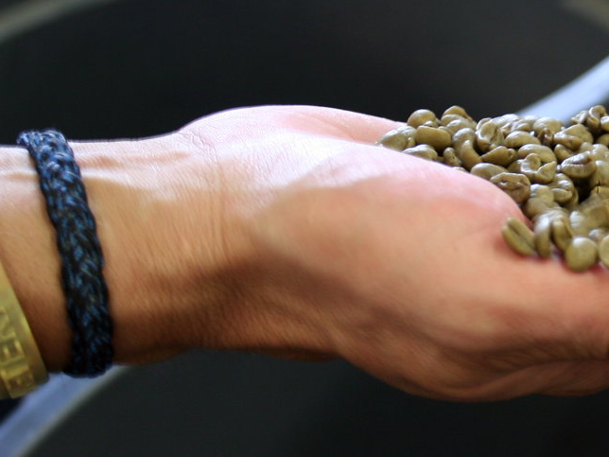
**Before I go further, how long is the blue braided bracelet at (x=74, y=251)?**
Roughly 2.4 in.

